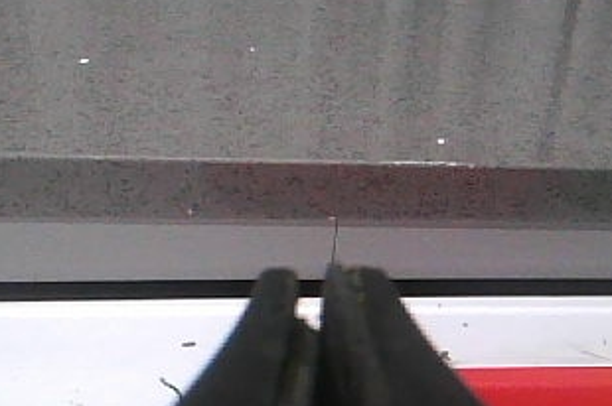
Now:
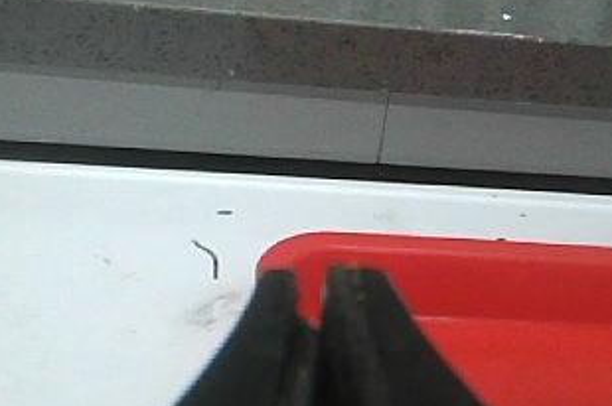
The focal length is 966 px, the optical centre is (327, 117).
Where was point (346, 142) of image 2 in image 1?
[300, 264]
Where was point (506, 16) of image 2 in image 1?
[441, 140]
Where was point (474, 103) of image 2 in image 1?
[415, 223]
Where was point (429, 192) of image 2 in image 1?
hidden
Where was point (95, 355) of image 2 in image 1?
out of view
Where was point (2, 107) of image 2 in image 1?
out of view
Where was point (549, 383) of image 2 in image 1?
out of view
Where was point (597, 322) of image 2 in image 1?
out of view
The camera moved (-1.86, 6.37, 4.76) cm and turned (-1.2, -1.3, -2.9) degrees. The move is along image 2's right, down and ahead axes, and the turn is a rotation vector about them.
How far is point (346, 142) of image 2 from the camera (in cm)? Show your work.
In image 1: (300, 264)
Lens distortion: small
Without the rotation = (300, 264) rotated by (1.2, 1.3, 2.9) degrees = (315, 242)
Parallax in y = 242 - 142 = 100 px
Pixels from centre = 242 - 117 = 125 px
Depth = (focal length * move down - pixels from centre * move ahead) / parallax = (966 * 6.37 - 125 * 4.76) / 100 = (6153.42 - 595) / 100 = 5558.42 / 100 = 55.6 cm
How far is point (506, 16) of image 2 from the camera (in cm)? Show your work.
In image 1: (441, 140)
Lens distortion: small
Without the rotation = (441, 140) rotated by (1.2, 1.3, 2.9) degrees = (462, 126)
Parallax in y = 126 - 16 = 110 px
Pixels from centre = 126 - 117 = 9 px
Depth = (focal length * move down - pixels from centre * move ahead) / parallax = (966 * 6.37 - 9 * 4.76) / 110 = (6153.42 - 42.84) / 110 = 6110.58 / 110 = 55.6 cm
